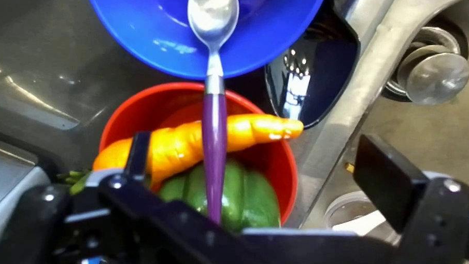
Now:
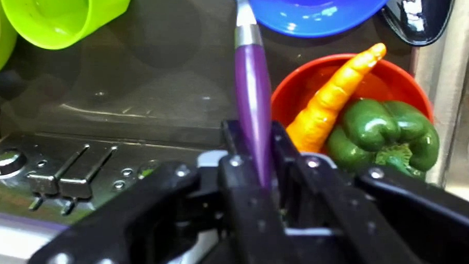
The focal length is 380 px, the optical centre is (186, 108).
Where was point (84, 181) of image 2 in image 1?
out of view
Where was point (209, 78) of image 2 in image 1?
[51, 70]
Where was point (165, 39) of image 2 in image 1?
[1, 2]
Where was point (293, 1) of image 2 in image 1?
[171, 13]
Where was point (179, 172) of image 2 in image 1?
on the gripper
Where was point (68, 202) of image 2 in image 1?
out of view
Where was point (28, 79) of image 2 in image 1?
out of view
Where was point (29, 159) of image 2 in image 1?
out of view
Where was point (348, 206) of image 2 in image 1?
on the gripper
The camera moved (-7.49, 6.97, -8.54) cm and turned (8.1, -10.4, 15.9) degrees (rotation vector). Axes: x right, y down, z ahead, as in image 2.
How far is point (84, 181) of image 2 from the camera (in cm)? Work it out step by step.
In image 1: out of view, so can't triangulate
Depth by eye ≈ 34.2 cm
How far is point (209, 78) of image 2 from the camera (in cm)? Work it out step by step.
In image 1: (51, 70)
Lens distortion: small
With the camera's turn undone = (51, 70) rotated by (-8.1, 10.4, -15.9) degrees = (126, 151)
Parallax in x = 126 − 209 = -83 px
Pixels from centre = 126 − 186 = -60 px
Depth = (focal length × move right − pixels from centre × move ahead) ÷ parallax = (380 × (-7.49) − (-60) × (-8.54)) ÷ (-83) = (-2846.2 − 512.4) ÷ (-83) = -3358.6 ÷ (-83) = 40.5 cm
